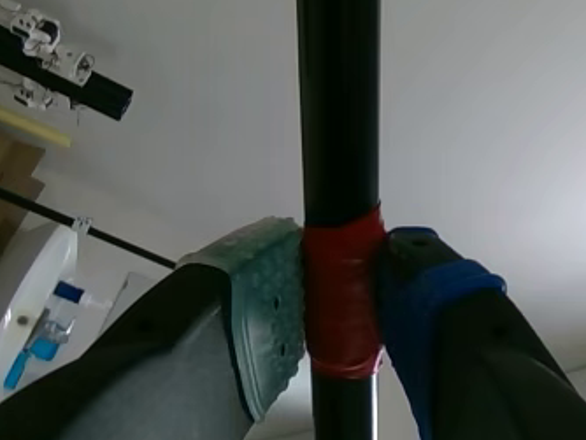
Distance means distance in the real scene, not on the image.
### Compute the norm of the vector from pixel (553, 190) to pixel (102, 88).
Just about 1.1 metres.

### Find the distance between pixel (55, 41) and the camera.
Maybe 1.6 metres.

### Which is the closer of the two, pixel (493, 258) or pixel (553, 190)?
pixel (553, 190)

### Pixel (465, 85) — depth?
1.4 metres.

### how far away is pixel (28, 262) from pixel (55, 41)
About 0.7 metres apart.

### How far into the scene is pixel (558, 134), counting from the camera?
The depth is 1.5 metres.

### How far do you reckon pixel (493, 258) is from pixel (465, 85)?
I'd say 0.7 metres.

